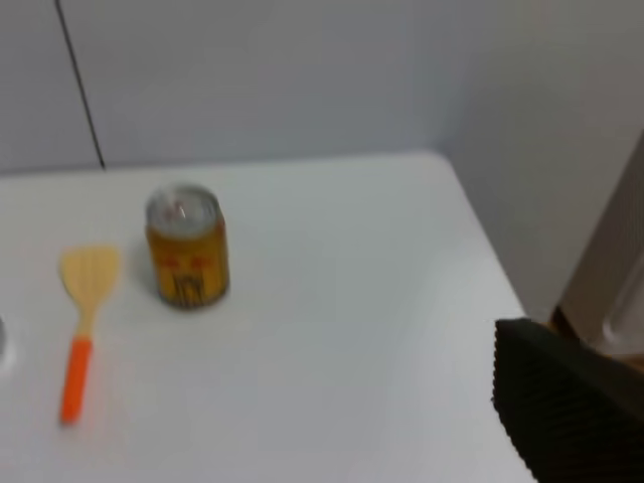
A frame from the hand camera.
Could you estimate how far the point at (550, 83) is from the camera?
=> 65.2 centimeters
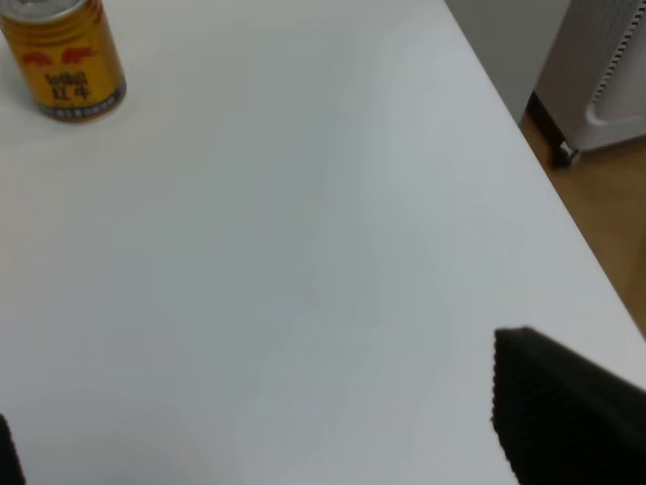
Could you estimate how far the point at (479, 370) is from the camera?
=> 36.0 centimeters
